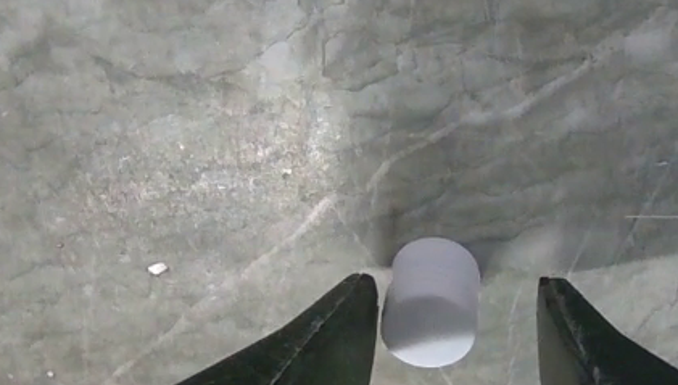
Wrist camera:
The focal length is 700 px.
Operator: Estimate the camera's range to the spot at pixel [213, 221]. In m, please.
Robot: 0.163 metres
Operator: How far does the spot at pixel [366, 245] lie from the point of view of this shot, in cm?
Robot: 15.9 centimetres
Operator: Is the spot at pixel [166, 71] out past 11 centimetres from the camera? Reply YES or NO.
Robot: YES
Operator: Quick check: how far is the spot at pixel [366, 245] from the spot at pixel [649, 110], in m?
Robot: 0.068 metres
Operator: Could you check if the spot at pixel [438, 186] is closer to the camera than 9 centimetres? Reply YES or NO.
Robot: NO
